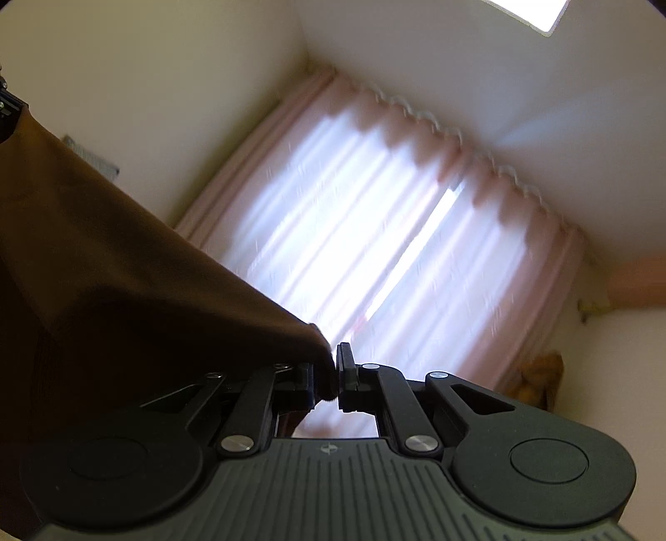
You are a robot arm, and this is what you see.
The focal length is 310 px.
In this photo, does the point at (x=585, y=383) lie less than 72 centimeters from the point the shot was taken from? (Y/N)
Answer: N
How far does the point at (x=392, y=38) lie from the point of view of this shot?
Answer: roughly 146.4 centimeters
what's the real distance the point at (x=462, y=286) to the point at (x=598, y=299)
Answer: roughly 116.2 centimeters
